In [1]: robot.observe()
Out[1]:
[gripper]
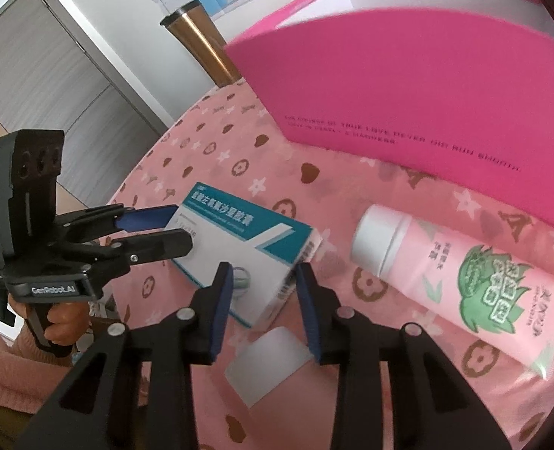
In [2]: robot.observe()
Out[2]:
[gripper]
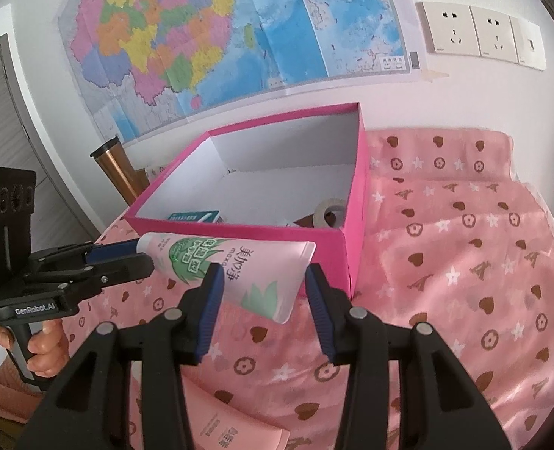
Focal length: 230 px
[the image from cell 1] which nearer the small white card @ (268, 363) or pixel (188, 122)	small white card @ (268, 363)
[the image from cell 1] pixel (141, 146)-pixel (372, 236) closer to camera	pixel (372, 236)
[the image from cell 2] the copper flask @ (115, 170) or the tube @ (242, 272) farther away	copper flask
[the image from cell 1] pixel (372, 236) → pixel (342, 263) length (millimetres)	36
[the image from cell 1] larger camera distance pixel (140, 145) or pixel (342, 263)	pixel (140, 145)
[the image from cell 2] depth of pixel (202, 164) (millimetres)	414
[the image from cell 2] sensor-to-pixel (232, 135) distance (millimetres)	402
